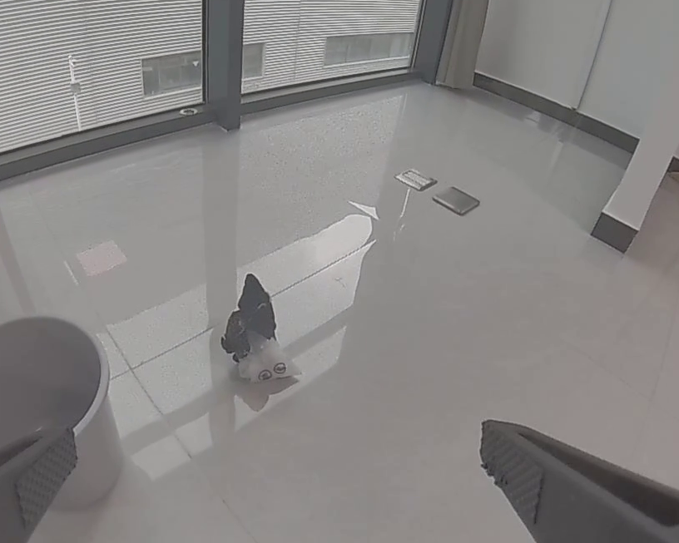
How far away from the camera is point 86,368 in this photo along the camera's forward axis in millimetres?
567

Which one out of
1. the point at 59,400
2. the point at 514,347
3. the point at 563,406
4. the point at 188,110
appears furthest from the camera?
the point at 188,110

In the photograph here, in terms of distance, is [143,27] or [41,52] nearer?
[41,52]

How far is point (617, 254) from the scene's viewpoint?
134.3 cm

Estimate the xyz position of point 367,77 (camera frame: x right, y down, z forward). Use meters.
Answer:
(0.169, -1.029, 2.177)

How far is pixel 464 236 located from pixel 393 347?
20.25 inches

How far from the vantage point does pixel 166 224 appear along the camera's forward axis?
1096 mm

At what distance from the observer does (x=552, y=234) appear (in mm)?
1371

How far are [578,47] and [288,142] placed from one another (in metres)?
1.818

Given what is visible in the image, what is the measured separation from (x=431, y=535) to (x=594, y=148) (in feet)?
7.202

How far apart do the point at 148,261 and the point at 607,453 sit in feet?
3.568

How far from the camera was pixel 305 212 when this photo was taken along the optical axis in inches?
48.73

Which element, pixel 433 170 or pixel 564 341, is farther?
pixel 433 170

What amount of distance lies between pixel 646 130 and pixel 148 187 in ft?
5.090

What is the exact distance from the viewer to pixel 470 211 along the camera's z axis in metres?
1.390

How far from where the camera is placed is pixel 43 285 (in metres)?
0.849

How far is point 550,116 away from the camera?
239.9cm

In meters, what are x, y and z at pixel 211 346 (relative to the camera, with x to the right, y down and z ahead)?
(-0.250, 0.152, 0.833)

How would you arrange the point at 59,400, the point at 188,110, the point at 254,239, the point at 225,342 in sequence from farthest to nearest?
the point at 188,110 > the point at 254,239 > the point at 225,342 > the point at 59,400

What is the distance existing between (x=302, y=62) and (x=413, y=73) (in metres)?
0.893

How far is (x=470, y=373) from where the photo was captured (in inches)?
35.11

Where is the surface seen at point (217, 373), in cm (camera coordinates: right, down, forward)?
(-22.5, 19.6, 78.9)

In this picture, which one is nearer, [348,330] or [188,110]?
[348,330]
